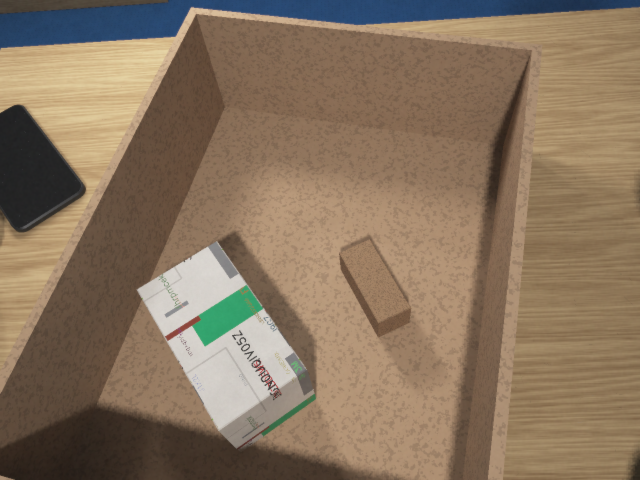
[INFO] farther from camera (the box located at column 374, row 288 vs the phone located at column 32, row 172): the phone
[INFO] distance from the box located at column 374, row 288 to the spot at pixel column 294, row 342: 8.0 centimeters
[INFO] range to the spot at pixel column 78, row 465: 44.1 centimeters
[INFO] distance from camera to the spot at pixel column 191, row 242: 53.3 centimeters
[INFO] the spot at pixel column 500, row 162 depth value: 55.2 centimeters
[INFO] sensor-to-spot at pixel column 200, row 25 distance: 52.4 centimeters
